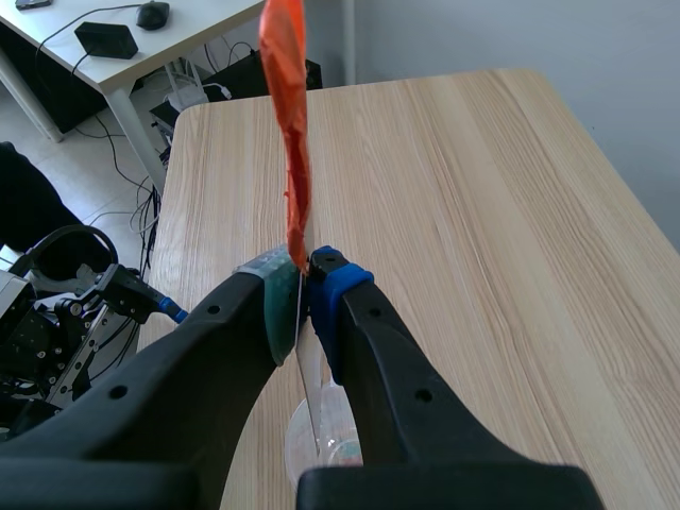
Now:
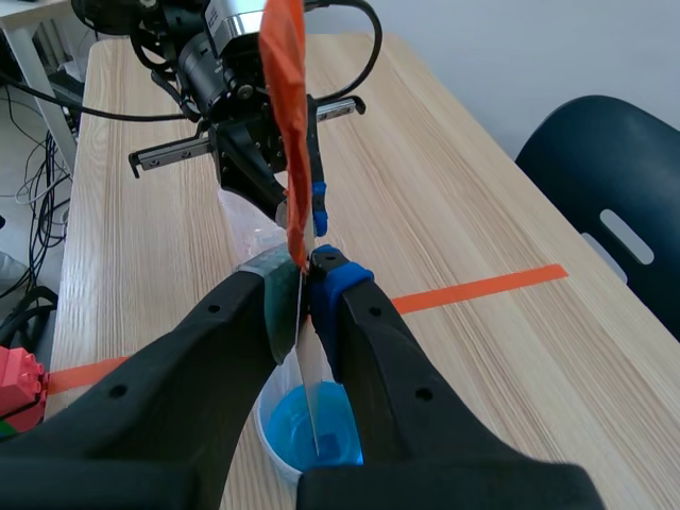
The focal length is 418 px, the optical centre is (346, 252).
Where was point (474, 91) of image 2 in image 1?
[637, 123]
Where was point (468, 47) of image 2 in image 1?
[635, 67]
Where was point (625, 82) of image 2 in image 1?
out of view
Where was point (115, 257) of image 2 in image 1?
hidden
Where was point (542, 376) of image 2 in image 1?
out of view
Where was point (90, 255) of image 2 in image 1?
hidden
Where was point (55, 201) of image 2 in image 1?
hidden
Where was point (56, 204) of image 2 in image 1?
hidden
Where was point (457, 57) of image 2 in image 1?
[617, 80]
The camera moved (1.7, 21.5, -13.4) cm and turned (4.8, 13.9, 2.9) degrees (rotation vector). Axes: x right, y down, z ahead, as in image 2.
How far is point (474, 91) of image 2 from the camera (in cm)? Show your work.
Same point in image 1: (637, 123)
Lens distortion: small
With the camera's turn undone = (637, 123) rotated by (-4.8, -13.9, -2.9) degrees = (497, 163)
Parallax in y = 163 - 91 = 72 px
Pixels from centre = 163 - 252 = -89 px
Depth = (focal length * move down - pixels from centre * move ahead) / parallax = (418 * 21.5 - (-89) * (-13.4)) / 72 = (8987 - 1192.6) / 72 = 7794.4 / 72 = 108.3 cm
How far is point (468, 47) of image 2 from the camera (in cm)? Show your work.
Same point in image 1: (635, 67)
Lens distortion: small
With the camera's turn undone = (635, 67) rotated by (-4.8, -13.9, -2.9) degrees = (491, 116)
Parallax in y = 116 - 47 = 69 px
Pixels from centre = 116 - 252 = -136 px
Depth = (focal length * move down - pixels from centre * move ahead) / parallax = (418 * 21.5 - (-136) * (-13.4)) / 69 = (8987 - 1822.4) / 69 = 7164.6 / 69 = 103.8 cm
